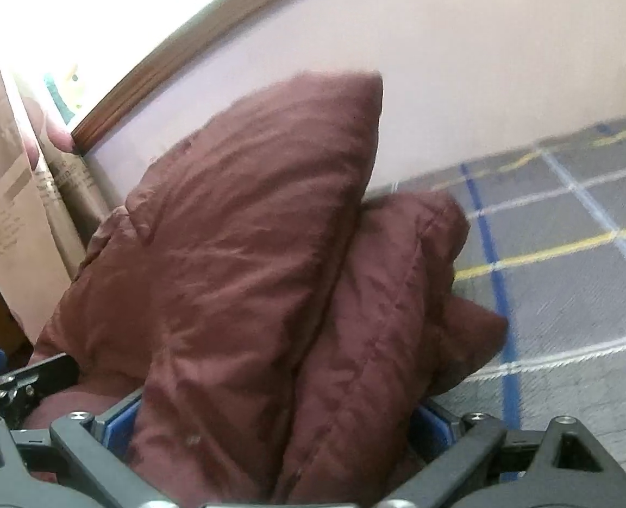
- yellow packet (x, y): not found
- distance from camera to the plaid bed sheet at 599,271 (millimeters): 225
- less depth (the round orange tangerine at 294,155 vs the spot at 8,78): can't see any round orange tangerine
